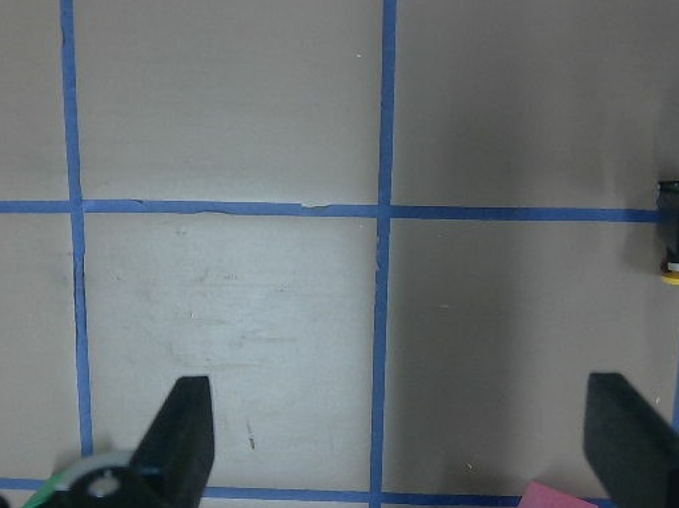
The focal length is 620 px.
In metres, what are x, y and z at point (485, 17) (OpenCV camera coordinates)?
(0.105, -0.171, 0.443)

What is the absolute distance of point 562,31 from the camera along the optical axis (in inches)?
17.42

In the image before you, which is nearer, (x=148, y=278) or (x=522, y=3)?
(x=522, y=3)

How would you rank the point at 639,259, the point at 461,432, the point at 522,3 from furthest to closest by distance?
the point at 461,432 > the point at 639,259 > the point at 522,3

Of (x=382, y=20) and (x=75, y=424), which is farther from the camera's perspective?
(x=75, y=424)

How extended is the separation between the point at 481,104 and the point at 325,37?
12.4 cm

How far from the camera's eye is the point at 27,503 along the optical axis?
1.722 feet

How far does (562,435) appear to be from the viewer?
19.60 inches

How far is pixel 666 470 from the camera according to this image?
0.351 ft

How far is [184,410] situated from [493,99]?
38.5 centimetres

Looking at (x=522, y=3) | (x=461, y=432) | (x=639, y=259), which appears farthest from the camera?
(x=461, y=432)

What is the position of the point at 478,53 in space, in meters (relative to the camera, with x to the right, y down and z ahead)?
(0.101, -0.146, 0.448)

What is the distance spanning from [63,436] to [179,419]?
457 mm

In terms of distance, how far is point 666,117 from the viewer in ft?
1.476

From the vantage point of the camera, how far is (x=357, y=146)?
1.525ft

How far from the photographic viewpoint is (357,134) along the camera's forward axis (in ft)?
1.520

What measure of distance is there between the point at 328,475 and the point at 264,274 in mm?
174

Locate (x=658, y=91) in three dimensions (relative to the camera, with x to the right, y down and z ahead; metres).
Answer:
(0.233, -0.119, 0.447)

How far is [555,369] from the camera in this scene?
48.8cm

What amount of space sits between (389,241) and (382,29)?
156 millimetres

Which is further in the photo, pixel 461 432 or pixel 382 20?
pixel 461 432

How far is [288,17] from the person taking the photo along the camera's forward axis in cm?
45.0

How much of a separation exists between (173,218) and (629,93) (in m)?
0.353
